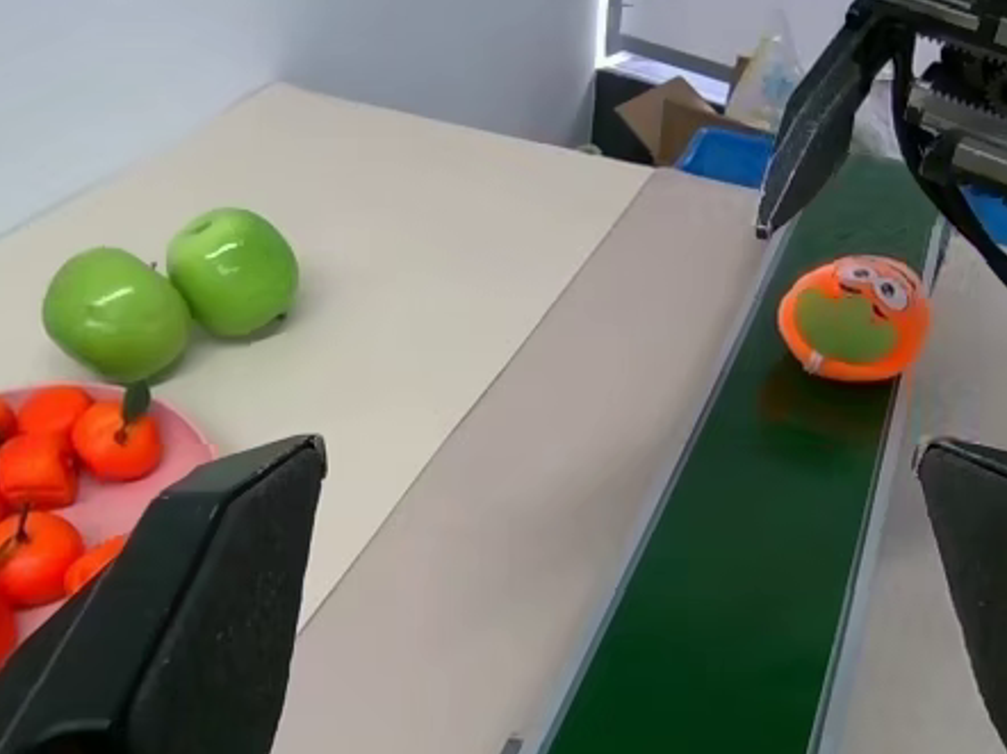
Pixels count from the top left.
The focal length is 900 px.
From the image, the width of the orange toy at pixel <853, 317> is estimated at 2.6 inches.
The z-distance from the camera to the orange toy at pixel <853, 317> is 15.9 inches.
